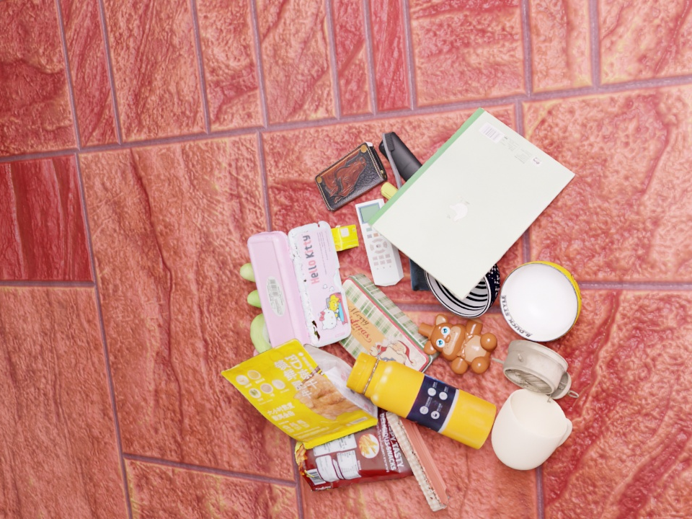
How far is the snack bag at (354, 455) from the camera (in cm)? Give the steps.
Opposite edges: (305, 479), (398, 442)
Real size ~ 17.8 cm
Apparent size = sqrt((398 - 305)**2 + (479 - 442)**2) = 100 px
Focal length ~ 660 px
Distance = focal length * real size / apparent size = 660 * 17.8 / 100 = 117.5 cm
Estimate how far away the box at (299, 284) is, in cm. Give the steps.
Opposite edges: (294, 227), (318, 347)
Real size ~ 19.7 cm
Apparent size = sqrt((318 - 294)**2 + (347 - 227)**2) = 122 px
Distance = focal length * real size / apparent size = 660 * 19.7 / 122 = 106.6 cm
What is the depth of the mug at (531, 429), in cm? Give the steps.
Opposite edges: (555, 401), (498, 458)
Real size ~ 12.3 cm
Apparent size = sqrt((555 - 498)**2 + (458 - 401)**2) = 81 px
Distance = focal length * real size / apparent size = 660 * 12.3 / 81 = 100.2 cm
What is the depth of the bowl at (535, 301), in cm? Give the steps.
Opposite edges: (499, 301), (581, 301)
Real size ~ 12.0 cm
Apparent size = 581 - 499 = 82 px
Distance = focal length * real size / apparent size = 660 * 12.0 / 82 = 96.6 cm
